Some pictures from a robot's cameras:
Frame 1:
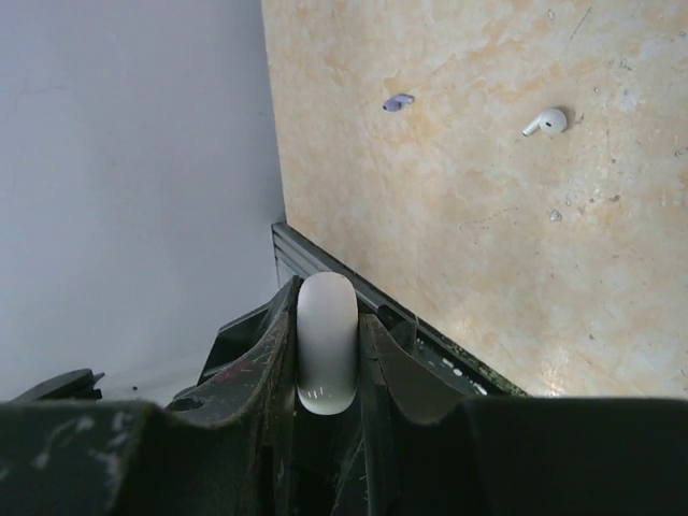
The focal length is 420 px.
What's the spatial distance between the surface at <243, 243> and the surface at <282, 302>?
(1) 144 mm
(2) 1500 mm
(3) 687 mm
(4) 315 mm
3
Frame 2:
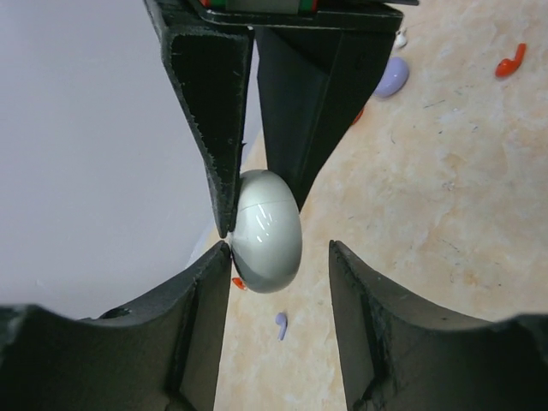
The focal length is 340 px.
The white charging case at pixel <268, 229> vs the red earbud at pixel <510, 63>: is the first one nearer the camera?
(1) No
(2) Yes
2
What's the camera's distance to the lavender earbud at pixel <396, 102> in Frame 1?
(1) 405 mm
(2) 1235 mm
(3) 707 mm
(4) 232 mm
1
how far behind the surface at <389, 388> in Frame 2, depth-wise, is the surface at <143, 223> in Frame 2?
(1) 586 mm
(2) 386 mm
1
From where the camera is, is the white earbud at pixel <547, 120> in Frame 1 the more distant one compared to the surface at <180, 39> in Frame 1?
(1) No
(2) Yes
1
